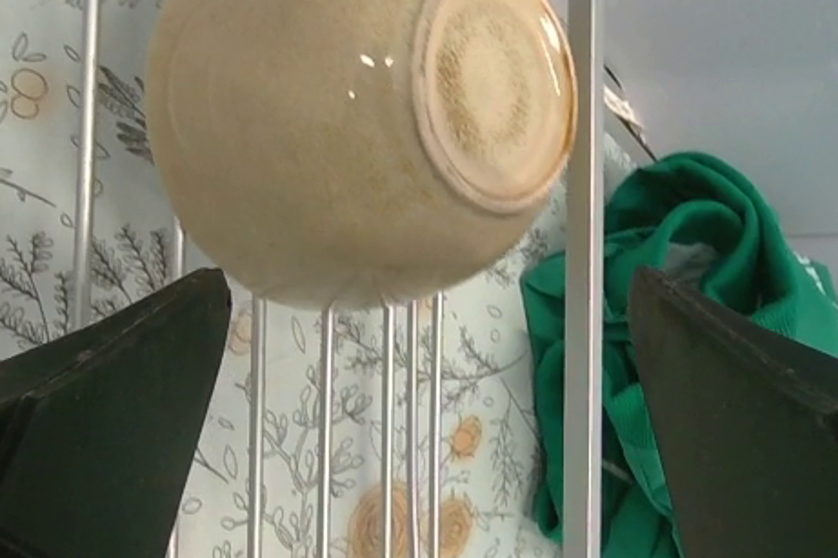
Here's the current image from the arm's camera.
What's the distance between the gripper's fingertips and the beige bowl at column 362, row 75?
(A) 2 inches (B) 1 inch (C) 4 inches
(A) 2 inches
